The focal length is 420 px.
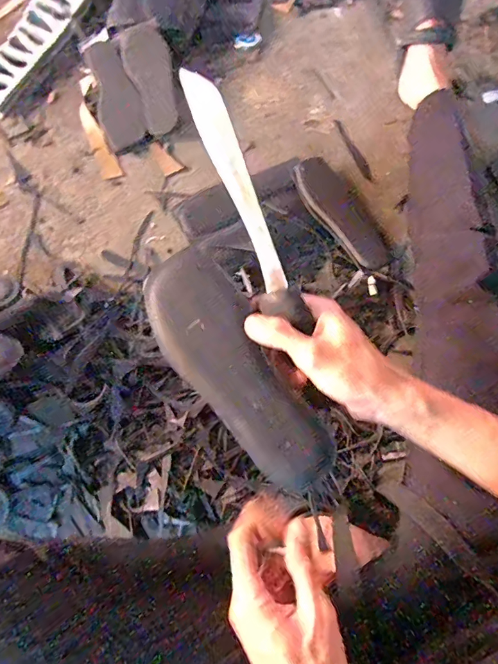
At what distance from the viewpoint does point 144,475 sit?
60.9cm

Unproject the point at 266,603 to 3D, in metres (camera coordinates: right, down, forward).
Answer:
(0.013, 0.201, 0.312)

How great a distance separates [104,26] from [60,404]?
2.519 ft

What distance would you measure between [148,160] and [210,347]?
45.3 cm

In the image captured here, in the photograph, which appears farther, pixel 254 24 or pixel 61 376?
pixel 254 24

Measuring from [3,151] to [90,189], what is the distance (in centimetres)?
19.1

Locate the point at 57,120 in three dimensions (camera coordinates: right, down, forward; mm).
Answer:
(-375, -414, 822)

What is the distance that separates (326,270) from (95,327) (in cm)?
40.0

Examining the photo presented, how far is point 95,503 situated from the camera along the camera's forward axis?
23.97 inches

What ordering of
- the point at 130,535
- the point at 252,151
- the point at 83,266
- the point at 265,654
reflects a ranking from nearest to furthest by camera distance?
the point at 265,654
the point at 130,535
the point at 83,266
the point at 252,151

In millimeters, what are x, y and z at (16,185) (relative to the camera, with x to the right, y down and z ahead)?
(-439, -277, 793)

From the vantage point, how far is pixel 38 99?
2.748 feet

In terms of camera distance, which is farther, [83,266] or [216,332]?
[83,266]

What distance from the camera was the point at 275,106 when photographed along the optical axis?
2.738ft

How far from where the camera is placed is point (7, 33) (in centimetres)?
85.6

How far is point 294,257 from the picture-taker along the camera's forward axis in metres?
0.732

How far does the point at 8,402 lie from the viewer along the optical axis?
23.21 inches

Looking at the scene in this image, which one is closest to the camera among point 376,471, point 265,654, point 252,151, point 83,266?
point 265,654

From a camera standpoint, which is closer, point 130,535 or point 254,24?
point 130,535

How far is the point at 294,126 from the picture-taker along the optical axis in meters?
0.817

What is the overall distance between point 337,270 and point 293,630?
54.3cm

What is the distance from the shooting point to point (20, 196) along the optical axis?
785 mm

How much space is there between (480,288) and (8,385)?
2.311ft
